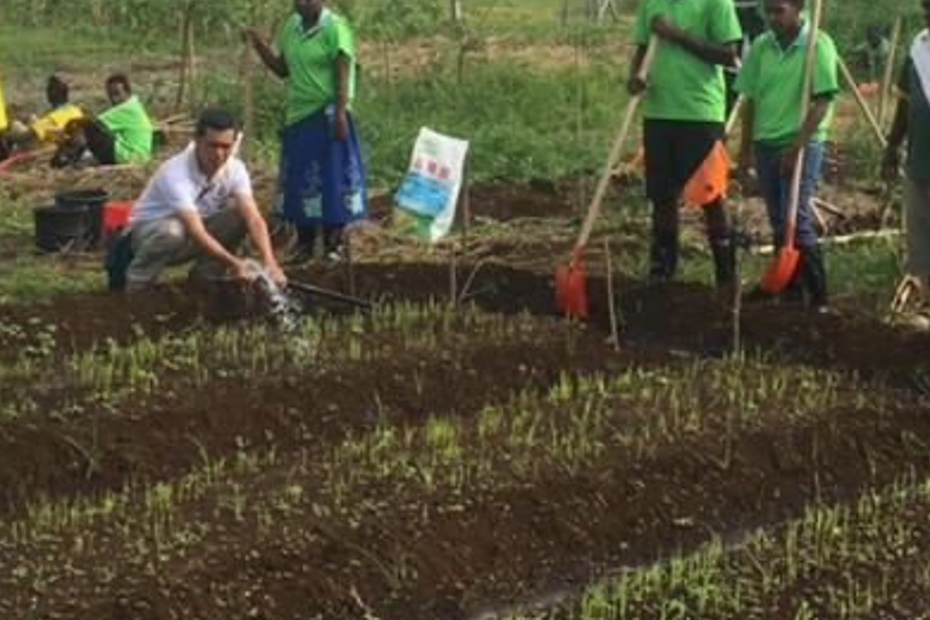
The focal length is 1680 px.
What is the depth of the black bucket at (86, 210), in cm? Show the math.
Edges: (83, 187), (84, 245)
Physical size ≈ 30.2 cm
Apparent size = √((84 − 83)² + (245 − 187)²) = 58 px
Distance from the camera = focal length × physical size ÷ apparent size = 1680 × 30.2 ÷ 58 = 874.8 cm
